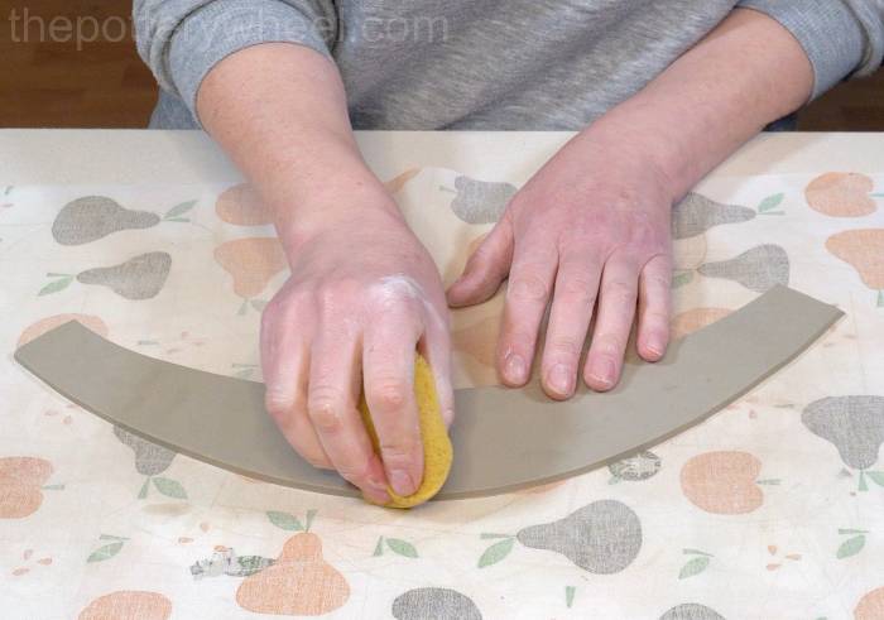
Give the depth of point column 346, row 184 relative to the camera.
Roughly 981 mm from the viewpoint.
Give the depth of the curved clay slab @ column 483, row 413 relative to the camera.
Roughly 914 mm from the viewpoint.
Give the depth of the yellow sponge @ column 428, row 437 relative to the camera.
Roughly 860 mm from the viewpoint.
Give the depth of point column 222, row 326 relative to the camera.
Roughly 982 mm from the viewpoint.
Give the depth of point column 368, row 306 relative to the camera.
Roughly 874 mm from the viewpoint.
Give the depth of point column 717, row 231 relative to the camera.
Roughly 1030 mm from the viewpoint.
